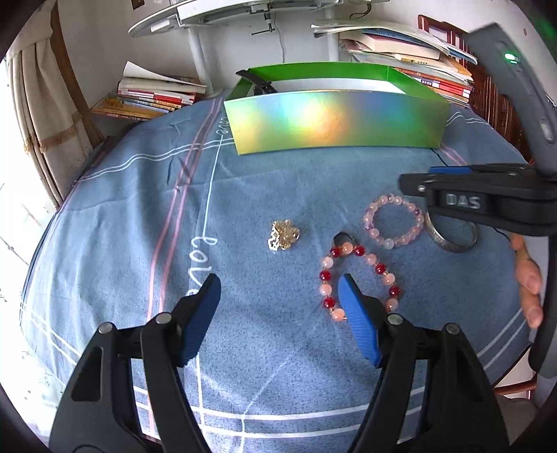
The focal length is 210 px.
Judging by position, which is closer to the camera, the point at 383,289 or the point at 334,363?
the point at 334,363

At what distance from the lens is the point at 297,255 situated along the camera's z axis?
158mm

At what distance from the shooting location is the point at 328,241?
0.162 meters

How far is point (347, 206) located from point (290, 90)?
288mm

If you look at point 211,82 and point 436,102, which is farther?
point 211,82

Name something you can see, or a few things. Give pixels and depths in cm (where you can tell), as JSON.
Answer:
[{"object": "red-and-pink bead bracelet", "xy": [360, 279]}, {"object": "blue cloth", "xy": [264, 194], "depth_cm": 20.2}]

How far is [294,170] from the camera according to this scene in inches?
8.66

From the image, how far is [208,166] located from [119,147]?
32.6cm

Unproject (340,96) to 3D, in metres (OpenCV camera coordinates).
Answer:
(0.064, -0.127, 0.186)

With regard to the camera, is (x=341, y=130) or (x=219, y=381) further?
(x=341, y=130)

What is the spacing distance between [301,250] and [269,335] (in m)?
0.067

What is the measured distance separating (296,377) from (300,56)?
67.3 centimetres

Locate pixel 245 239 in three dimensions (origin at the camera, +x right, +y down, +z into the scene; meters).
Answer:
(-0.027, 0.015, 0.173)

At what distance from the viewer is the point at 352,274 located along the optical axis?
0.466 ft

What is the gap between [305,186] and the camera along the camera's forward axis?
0.204m

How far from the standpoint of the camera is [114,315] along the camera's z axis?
0.135 metres

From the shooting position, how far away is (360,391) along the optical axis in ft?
0.293

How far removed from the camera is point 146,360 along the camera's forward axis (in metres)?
0.048
